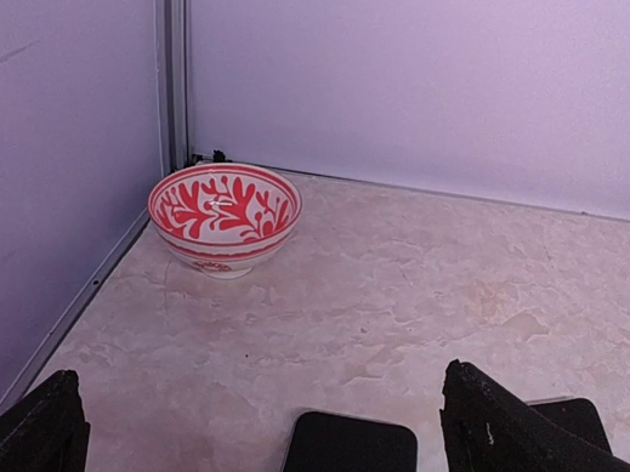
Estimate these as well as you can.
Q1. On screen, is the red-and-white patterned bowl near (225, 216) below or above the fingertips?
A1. above

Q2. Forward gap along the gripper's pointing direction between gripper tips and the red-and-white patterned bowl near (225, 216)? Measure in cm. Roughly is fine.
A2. 25 centimeters

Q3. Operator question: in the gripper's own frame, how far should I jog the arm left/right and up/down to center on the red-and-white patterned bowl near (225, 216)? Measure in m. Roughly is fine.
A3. 0.03 meters left / 0.10 meters down

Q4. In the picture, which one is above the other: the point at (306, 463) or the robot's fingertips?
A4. the robot's fingertips

